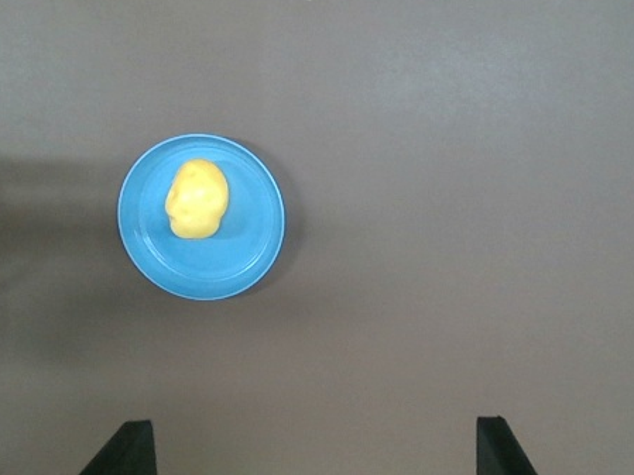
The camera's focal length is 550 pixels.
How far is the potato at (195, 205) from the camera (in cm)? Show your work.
Real size ≈ 9.4 cm
Endpoints: (183, 238), (212, 162)
Apparent size = √((212 - 183)² + (238 - 162)²) = 81 px
Distance = focal length × real size / apparent size = 550 × 9.4 / 81 = 63.8 cm
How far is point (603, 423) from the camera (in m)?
0.692
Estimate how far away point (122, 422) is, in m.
0.709
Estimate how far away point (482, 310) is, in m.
0.672
